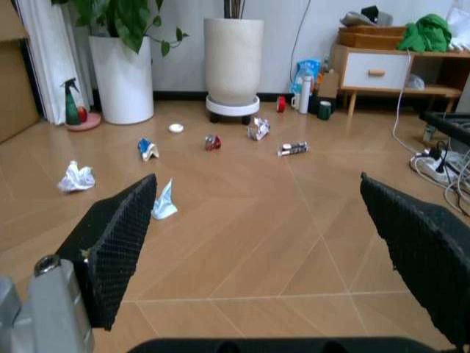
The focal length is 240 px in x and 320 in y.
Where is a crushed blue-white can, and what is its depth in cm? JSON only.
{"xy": [147, 150], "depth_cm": 121.7}
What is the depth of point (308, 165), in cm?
125.1
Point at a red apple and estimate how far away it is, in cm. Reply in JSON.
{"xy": [82, 112], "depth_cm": 154.7}
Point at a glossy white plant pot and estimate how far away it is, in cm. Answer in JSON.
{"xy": [123, 71], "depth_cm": 147.2}
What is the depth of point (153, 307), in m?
0.624
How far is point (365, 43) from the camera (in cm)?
170.8
